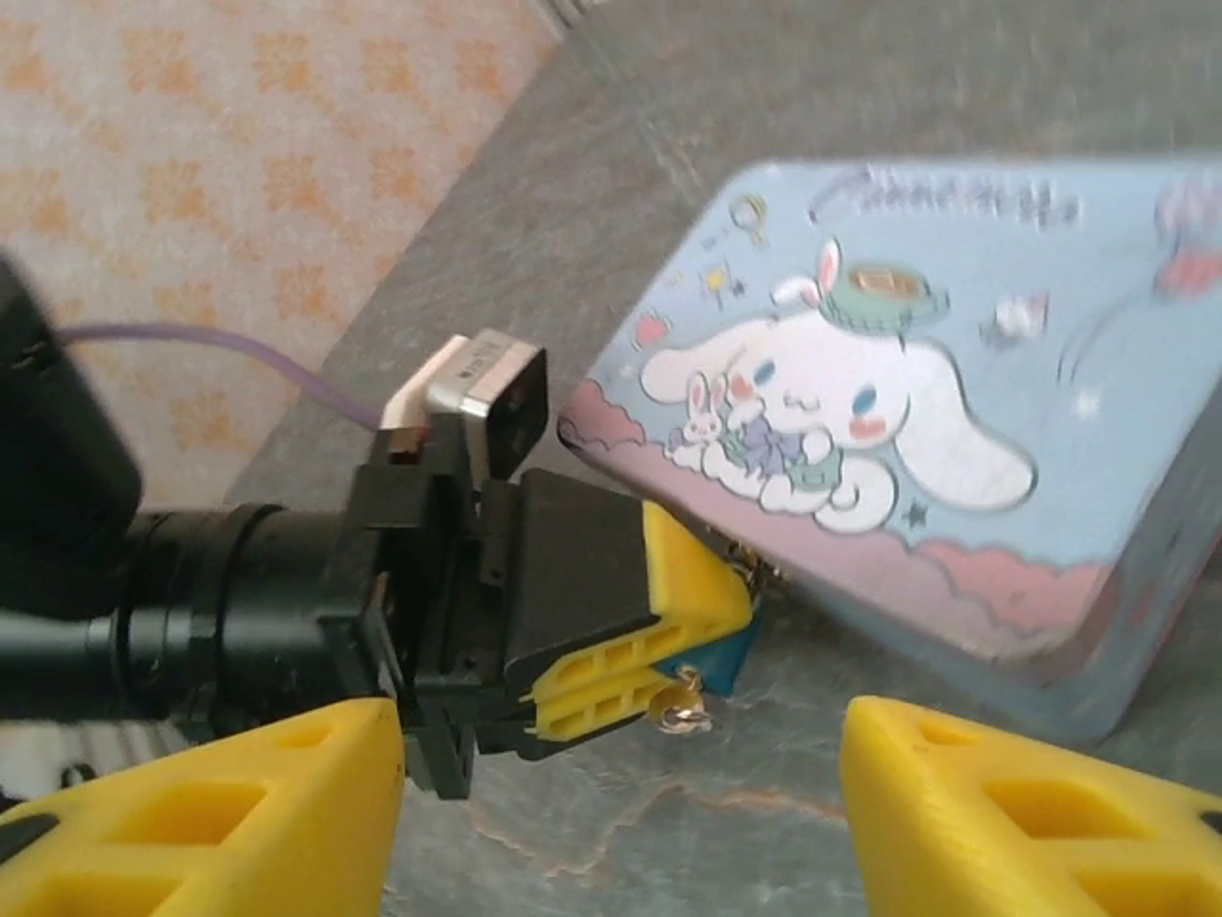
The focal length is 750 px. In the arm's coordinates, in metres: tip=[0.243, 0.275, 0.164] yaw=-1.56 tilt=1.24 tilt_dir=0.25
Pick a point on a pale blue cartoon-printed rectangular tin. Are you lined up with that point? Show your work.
Pale blue cartoon-printed rectangular tin: pixel (927, 381)
Where the gripper would land if lowered straight down: (959, 910)
Error right in the image: about 0.043 m (measured in the arm's xy plane; from this camera angle, the point appears left of the landing spot)
Error up in the image: about 0.101 m
Image right, in the arm's axes = (cos(yaw), sin(yaw)) = (cos(-1.56), sin(-1.56)) = (0.011, -1.000)
Image up, in the arm's axes = (-sin(yaw), cos(yaw)) = (1.000, 0.011)
Move = error right * image right + error up * image up = 0.043 * (0.011, -1.000) + 0.101 * (1.000, 0.011) = (0.101, -0.042) m
New position = tip + move = (0.243, 0.275) + (0.101, -0.042) = (0.344, 0.233) m
Distance to move = sqrt(0.101^2 + (-0.042)^2) = 0.109 m
Lined up (within 0.02 m)? 0.109 >= 0.02, so no
